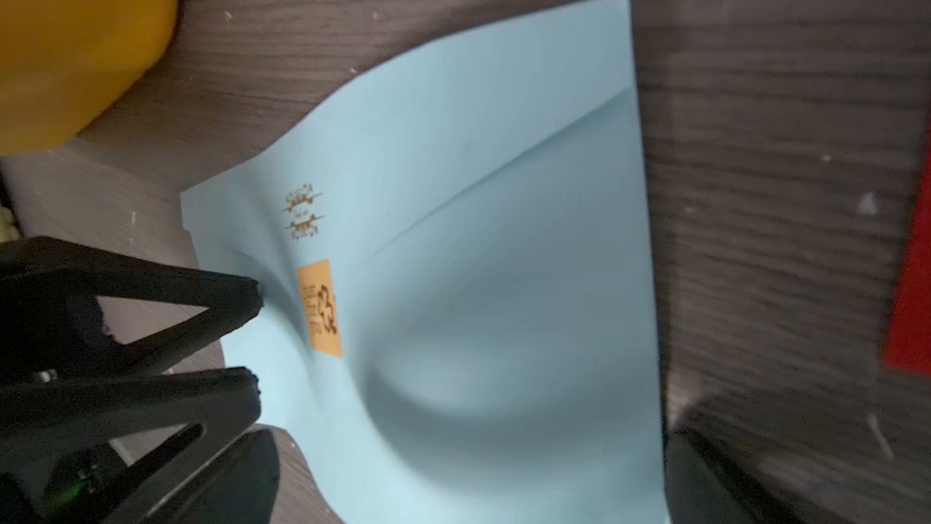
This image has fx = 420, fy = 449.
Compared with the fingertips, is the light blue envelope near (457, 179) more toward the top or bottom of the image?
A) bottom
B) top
B) top

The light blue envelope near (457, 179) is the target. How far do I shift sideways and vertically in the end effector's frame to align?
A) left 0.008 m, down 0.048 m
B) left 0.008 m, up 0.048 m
B) left 0.008 m, up 0.048 m

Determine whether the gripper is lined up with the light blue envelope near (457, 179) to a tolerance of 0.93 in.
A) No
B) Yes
A) No

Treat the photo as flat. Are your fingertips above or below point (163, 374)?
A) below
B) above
A) below

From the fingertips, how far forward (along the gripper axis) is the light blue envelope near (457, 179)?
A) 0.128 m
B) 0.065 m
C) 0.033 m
C) 0.033 m

